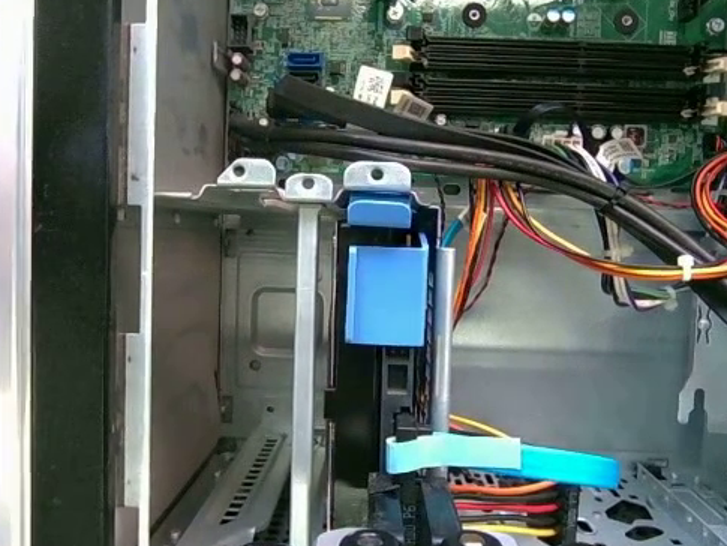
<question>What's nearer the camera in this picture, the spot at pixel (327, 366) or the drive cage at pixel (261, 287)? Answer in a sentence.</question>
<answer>The nearer to the camera, of the spot at pixel (327, 366) and the drive cage at pixel (261, 287), is the spot at pixel (327, 366).</answer>
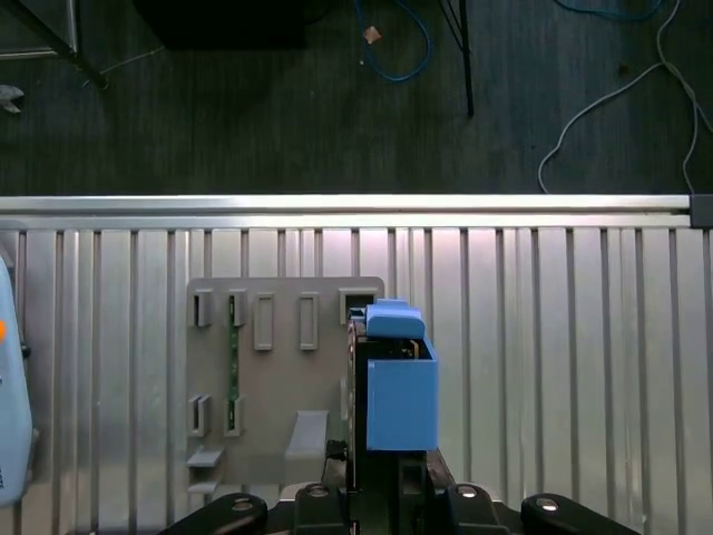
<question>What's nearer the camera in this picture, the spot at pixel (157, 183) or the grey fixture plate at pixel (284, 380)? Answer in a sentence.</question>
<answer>The nearer to the camera, of the spot at pixel (157, 183) and the grey fixture plate at pixel (284, 380), is the grey fixture plate at pixel (284, 380).</answer>
